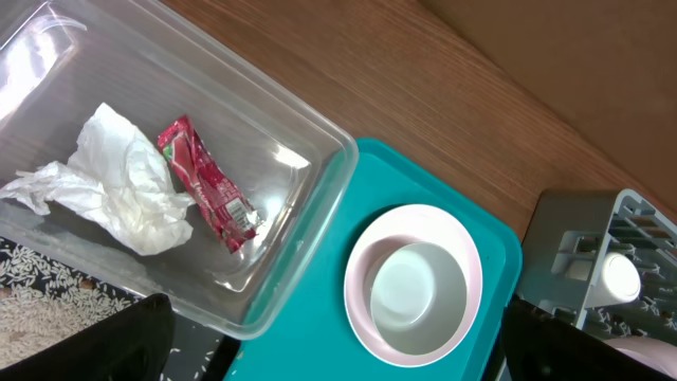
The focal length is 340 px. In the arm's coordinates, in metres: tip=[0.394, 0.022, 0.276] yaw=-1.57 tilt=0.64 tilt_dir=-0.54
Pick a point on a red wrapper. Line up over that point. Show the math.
Red wrapper: at (229, 213)
Spot straight below the gripper: (242, 244)
Gap right in the image ≈ -0.015 m
Gap up in the image ≈ 0.031 m
Image right, in the arm's axes = (cos(yaw), sin(yaw)) = (cos(-1.57), sin(-1.57)) = (0.001, -1.000)
Image up, in the arm's axes = (-sin(yaw), cos(yaw)) = (1.000, 0.001)
Move = gap right × image right + gap up × image up = -0.015 × (0.001, -1.000) + 0.031 × (1.000, 0.001) = (0.031, 0.015) m
New position = tip + move = (0.394, 0.022) + (0.031, 0.015) = (0.425, 0.037) m
Distance to move = √(0.031² + 0.015²) = 0.034 m
Already lined up (within 0.02 m)? 0.034 ≥ 0.02, so no
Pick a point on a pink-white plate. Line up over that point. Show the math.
Pink-white plate: at (413, 223)
Spot straight below the gripper: (242, 244)
Gap right in the image ≈ 0.198 m
Gap up in the image ≈ 0.023 m
Image right, in the arm's axes = (cos(yaw), sin(yaw)) = (cos(-1.57), sin(-1.57)) = (0.001, -1.000)
Image up, in the arm's axes = (-sin(yaw), cos(yaw)) = (1.000, 0.001)
Move = gap right × image right + gap up × image up = 0.198 × (0.001, -1.000) + 0.023 × (1.000, 0.001) = (0.023, -0.198) m
New position = tip + move = (0.394, 0.022) + (0.023, -0.198) = (0.417, -0.176) m
Distance to move = √(0.023² + (-0.198)²) = 0.199 m
Already lined up (within 0.02 m)? 0.199 ≥ 0.02, so no
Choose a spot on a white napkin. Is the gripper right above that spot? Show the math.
White napkin: at (111, 184)
Spot straight below the gripper: (242, 244)
Gap right in the image ≈ -0.111 m
Gap up in the image ≈ 0.053 m
Image right, in the arm's axes = (cos(yaw), sin(yaw)) = (cos(-1.57), sin(-1.57)) = (0.001, -1.000)
Image up, in the arm's axes = (-sin(yaw), cos(yaw)) = (1.000, 0.001)
Move = gap right × image right + gap up × image up = -0.111 × (0.001, -1.000) + 0.053 × (1.000, 0.001) = (0.053, 0.111) m
New position = tip + move = (0.394, 0.022) + (0.053, 0.111) = (0.447, 0.133) m
Distance to move = √(0.053² + 0.111²) = 0.123 m
Lined up (within 0.02 m)? 0.123 ≥ 0.02, so no
